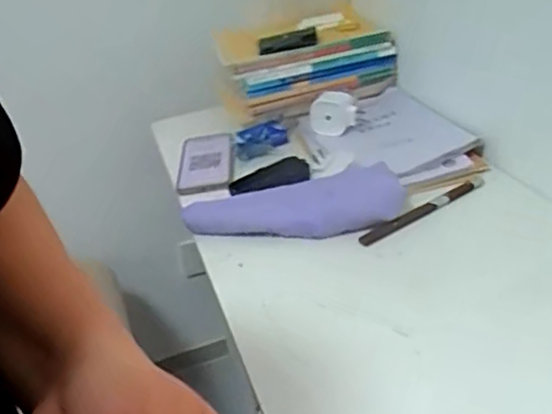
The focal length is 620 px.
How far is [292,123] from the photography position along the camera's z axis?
1.014m

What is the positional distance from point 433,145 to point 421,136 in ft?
0.119

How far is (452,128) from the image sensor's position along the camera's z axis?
0.855 meters

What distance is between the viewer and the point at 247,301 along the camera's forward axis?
653mm

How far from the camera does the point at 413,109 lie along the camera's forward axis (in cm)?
94.2

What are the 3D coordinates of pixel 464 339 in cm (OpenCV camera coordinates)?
(17.9, 12.6, 58.3)

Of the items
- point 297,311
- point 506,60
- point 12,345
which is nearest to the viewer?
point 12,345

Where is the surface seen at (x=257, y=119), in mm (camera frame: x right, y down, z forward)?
(-28, -138, 982)

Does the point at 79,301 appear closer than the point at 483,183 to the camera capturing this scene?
Yes

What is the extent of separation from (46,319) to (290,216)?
48.4 centimetres

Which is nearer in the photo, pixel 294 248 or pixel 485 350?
pixel 485 350

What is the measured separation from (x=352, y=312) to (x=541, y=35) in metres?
0.560

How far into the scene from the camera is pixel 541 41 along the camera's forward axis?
36.40 inches

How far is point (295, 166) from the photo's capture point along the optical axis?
2.742ft

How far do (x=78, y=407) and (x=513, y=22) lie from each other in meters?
0.881

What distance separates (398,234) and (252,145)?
311 millimetres

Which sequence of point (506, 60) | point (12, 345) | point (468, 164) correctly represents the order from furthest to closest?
1. point (506, 60)
2. point (468, 164)
3. point (12, 345)

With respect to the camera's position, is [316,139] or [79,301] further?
[316,139]

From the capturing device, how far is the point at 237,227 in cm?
76.3

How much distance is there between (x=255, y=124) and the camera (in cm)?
98.7

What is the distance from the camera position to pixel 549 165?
1218mm

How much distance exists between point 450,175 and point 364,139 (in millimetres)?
173

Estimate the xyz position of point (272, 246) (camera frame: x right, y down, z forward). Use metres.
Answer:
(-0.004, 0.046, 0.718)
